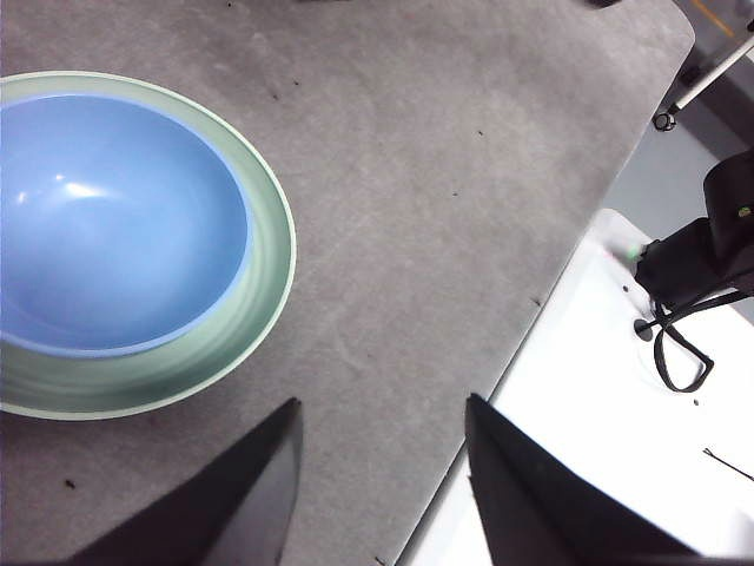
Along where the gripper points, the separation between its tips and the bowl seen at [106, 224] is 18.7 centimetres.
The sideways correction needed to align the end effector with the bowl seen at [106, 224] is 15.6 centimetres left.
